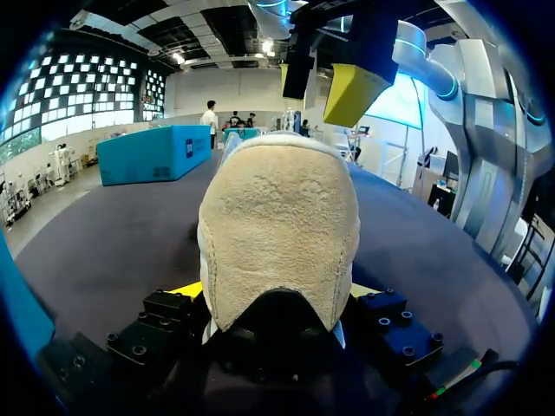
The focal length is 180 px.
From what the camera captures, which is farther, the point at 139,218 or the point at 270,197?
the point at 139,218

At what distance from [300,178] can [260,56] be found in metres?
6.559

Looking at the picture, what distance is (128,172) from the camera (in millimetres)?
372

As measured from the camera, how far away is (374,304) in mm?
65

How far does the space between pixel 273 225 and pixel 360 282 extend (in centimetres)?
13.2

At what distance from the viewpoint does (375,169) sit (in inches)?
134.32

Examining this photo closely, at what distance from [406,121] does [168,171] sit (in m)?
2.216

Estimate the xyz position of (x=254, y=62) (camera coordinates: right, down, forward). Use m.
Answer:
(-0.745, -5.215, 4.797)

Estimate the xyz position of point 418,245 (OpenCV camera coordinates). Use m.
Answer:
(0.207, 0.049, 0.204)

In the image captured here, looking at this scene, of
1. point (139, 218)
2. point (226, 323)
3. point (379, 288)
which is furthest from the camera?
point (139, 218)

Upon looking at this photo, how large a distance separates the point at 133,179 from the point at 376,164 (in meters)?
4.021

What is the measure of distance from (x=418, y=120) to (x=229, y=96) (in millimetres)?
5919

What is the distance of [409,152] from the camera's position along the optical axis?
2.572 m

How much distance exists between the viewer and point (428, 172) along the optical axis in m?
2.061

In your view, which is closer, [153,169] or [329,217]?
[329,217]

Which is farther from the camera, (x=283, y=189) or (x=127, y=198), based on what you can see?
(x=127, y=198)

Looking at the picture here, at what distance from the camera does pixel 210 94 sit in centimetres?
518.4

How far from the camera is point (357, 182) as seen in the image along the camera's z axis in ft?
1.564

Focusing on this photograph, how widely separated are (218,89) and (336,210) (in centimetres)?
695.9

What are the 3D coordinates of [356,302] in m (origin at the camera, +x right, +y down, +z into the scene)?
(0.038, 0.043, 0.073)

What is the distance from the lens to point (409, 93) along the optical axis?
4.189 feet

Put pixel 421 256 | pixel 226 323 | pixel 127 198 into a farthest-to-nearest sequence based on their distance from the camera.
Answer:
pixel 127 198
pixel 421 256
pixel 226 323

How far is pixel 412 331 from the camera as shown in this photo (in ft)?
0.143
